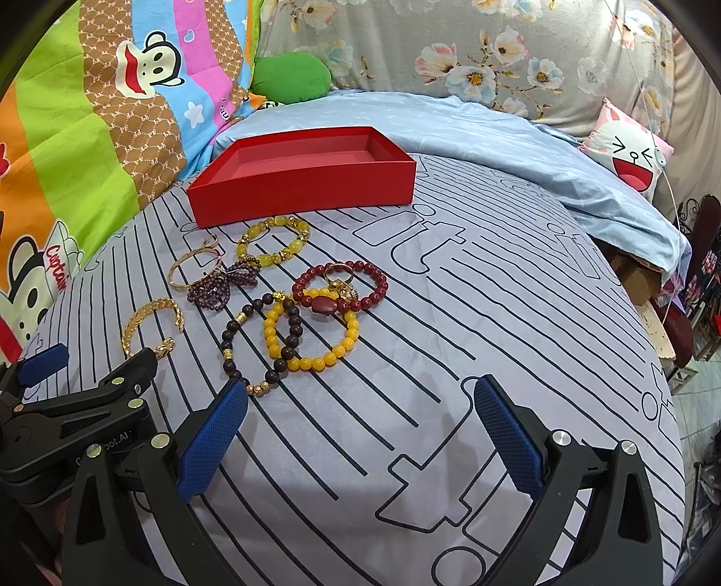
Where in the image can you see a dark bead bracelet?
[235,343]

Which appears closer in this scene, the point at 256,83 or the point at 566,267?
the point at 566,267

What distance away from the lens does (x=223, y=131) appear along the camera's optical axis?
504mm

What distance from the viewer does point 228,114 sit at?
51.6 centimetres

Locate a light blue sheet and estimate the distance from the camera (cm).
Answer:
(496, 149), 43.5 cm

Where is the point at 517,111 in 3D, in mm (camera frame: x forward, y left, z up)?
(878, -689, 851)

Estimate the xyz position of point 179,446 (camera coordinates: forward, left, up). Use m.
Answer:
(0.061, 0.054, -0.042)

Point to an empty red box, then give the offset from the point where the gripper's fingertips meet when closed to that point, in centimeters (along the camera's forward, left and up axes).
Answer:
(307, 199), offset (13.5, 5.6, 14.2)

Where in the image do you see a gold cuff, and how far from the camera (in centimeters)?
[134,325], 17.0 centimeters

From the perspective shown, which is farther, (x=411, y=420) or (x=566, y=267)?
(x=566, y=267)

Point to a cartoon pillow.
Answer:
(631, 153)

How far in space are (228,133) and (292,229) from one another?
1.507 feet

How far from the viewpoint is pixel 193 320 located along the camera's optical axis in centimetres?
17.8

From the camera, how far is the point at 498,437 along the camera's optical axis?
0.284 ft

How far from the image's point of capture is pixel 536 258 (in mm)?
230

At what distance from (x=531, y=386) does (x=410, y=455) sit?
0.086 meters

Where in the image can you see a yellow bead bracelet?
(316, 363)

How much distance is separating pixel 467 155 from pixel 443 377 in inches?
17.17

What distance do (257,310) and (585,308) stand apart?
0.871 feet

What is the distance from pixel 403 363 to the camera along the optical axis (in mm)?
157

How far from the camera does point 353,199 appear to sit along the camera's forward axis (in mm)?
271

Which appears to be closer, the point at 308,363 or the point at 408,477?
the point at 408,477

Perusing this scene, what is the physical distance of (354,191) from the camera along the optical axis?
0.866 feet
